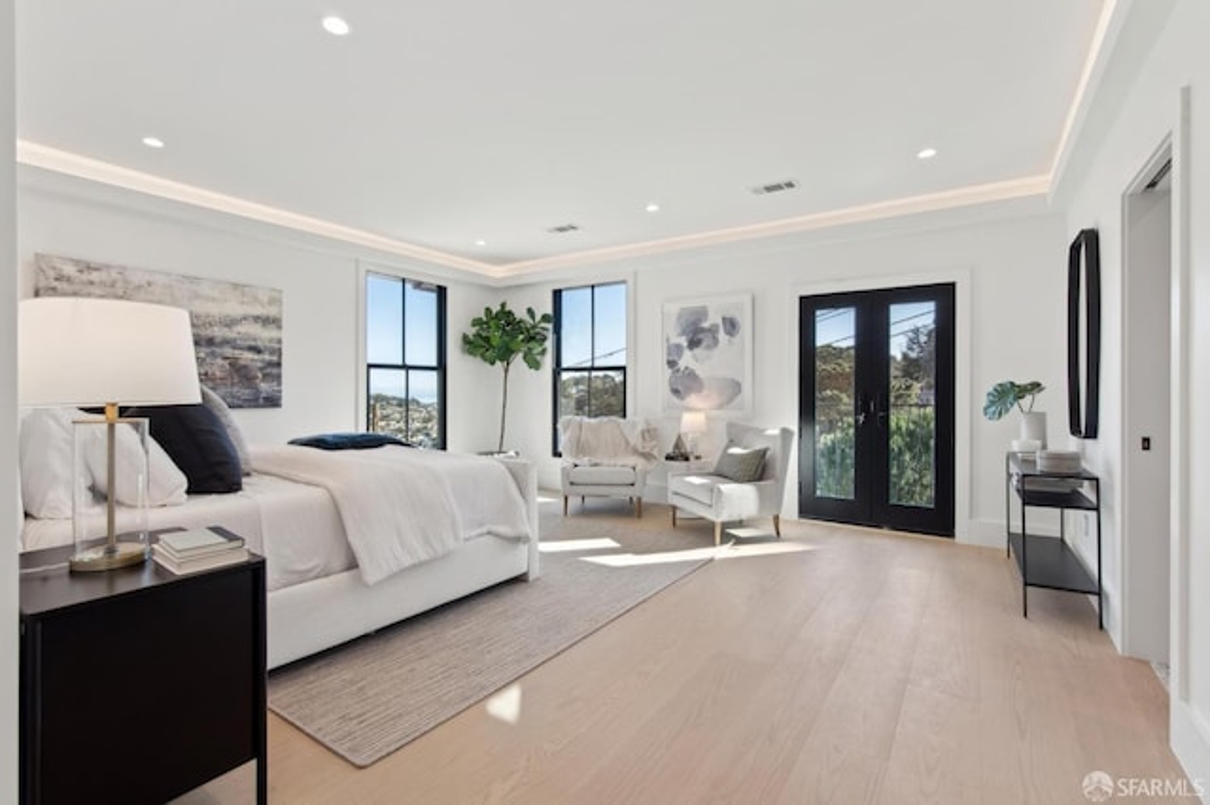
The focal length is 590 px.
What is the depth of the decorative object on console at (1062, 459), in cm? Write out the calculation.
Edges: (1036, 460), (1082, 463)
Physical size ≈ 25.0 cm
Size in the image = sqrt((1082 - 1036)^2 + (463 - 460)^2) = 46 px
Distance from the camera = focal length * physical size / size in the image = 590 * 25.0 / 46 = 320.7 cm
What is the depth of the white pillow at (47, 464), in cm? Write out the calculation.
Edges: (48, 408), (44, 519)
Physical size ≈ 39.4 cm
Size in the image = sqrt((48 - 44)^2 + (519 - 408)^2) = 111 px
Distance from the camera = focal length * physical size / size in the image = 590 * 39.4 / 111 = 209.4 cm
